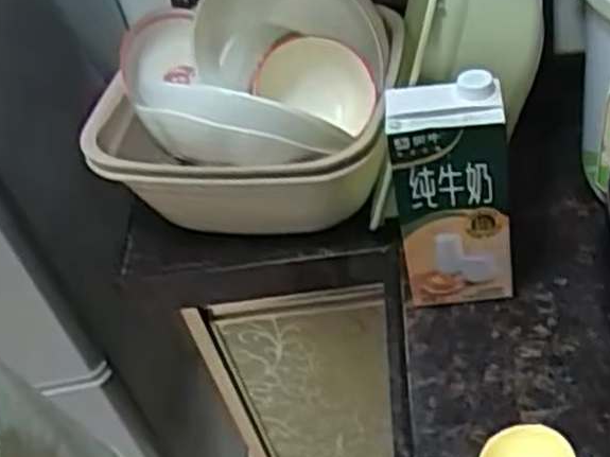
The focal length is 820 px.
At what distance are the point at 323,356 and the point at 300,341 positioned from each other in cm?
3.8

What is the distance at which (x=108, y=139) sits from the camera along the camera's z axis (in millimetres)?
805

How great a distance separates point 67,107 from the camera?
1121 mm

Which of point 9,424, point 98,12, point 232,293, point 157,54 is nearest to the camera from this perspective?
point 9,424

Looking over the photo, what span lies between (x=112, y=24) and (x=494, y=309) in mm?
765

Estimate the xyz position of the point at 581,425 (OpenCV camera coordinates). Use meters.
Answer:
(0.209, 0.150, 0.589)

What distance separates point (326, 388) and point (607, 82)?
1.588ft

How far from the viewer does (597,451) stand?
0.574 metres

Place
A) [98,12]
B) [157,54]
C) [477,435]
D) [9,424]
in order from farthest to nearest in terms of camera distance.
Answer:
[98,12]
[157,54]
[477,435]
[9,424]

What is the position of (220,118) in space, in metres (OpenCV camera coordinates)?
(-0.066, -0.089, 0.715)

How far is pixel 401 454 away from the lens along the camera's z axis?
60.5cm

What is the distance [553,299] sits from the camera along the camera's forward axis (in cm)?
68.2

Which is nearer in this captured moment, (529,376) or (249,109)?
(529,376)

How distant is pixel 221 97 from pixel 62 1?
2.030 ft

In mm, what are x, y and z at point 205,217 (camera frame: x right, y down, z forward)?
(-89, -8, 808)

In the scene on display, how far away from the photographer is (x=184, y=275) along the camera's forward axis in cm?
82.0

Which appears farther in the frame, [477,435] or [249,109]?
[249,109]

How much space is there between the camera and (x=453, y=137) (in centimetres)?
59.4

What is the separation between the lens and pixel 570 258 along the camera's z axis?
70.5cm

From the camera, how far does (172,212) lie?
81.7cm

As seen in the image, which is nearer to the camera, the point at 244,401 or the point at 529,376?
the point at 529,376

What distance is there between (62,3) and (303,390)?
65.9 centimetres

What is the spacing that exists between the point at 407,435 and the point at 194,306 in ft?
0.972
